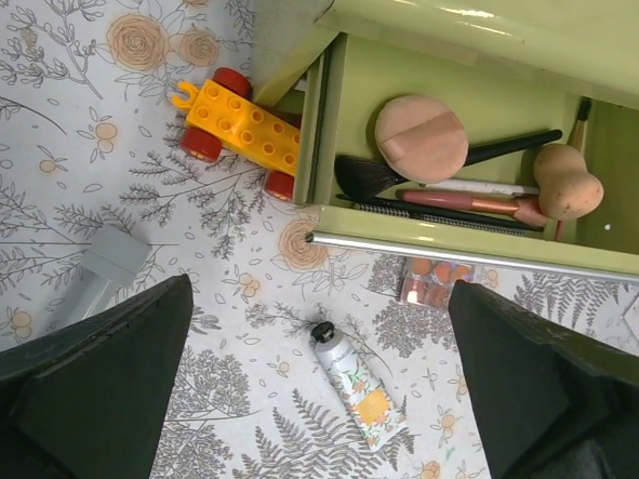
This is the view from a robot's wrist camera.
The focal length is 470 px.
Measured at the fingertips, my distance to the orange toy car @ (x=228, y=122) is 19 cm.
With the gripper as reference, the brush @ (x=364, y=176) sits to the right.
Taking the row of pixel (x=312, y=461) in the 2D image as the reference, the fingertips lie above it.
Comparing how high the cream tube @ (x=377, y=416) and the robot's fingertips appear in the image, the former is lower.
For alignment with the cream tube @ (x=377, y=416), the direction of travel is right.
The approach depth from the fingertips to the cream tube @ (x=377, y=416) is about 4 cm.
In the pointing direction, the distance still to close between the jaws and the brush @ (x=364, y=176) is 12 cm.
